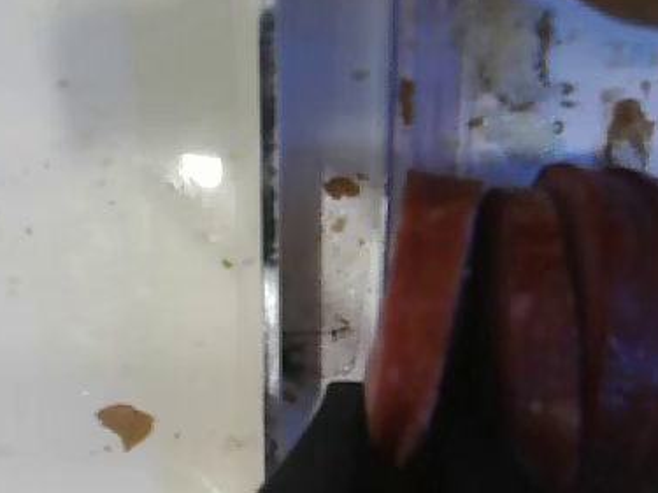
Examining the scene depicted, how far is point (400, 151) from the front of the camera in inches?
6.32

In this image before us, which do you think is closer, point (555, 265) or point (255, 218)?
point (555, 265)

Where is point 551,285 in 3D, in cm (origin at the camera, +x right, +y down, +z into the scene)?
(2.9, 0.5, 11.0)

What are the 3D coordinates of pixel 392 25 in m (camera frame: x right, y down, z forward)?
(0.011, -0.040, 0.152)

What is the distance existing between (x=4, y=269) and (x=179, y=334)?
0.116ft

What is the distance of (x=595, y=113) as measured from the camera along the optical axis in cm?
15.6

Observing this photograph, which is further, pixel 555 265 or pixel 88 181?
pixel 88 181

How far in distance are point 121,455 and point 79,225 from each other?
0.171ft

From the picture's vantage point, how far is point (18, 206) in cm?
16.7

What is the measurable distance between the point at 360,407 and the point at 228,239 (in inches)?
2.64

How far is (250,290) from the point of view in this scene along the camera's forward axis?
171 millimetres

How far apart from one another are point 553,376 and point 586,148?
66mm

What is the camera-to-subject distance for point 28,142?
6.38 inches

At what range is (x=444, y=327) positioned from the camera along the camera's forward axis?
0.104m

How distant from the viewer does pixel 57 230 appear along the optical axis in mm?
169

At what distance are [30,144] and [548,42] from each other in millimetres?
96

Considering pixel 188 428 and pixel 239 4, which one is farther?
pixel 188 428

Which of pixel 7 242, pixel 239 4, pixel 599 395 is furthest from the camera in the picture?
pixel 7 242

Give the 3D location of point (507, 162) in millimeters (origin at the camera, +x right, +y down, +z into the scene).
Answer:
(34, -16, 160)

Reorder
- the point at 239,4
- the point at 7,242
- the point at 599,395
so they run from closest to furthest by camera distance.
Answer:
the point at 599,395, the point at 239,4, the point at 7,242

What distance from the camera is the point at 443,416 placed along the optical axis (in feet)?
0.344

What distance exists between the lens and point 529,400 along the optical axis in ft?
0.346

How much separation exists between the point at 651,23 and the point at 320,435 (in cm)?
6.0
